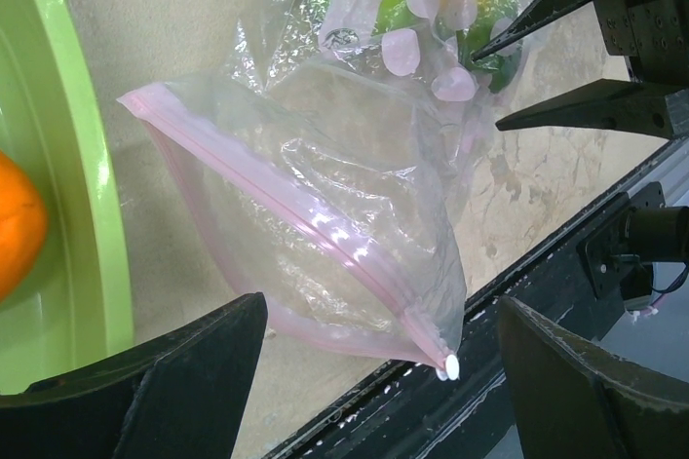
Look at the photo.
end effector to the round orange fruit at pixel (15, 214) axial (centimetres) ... 2.5
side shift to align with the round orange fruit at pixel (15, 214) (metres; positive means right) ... -0.133
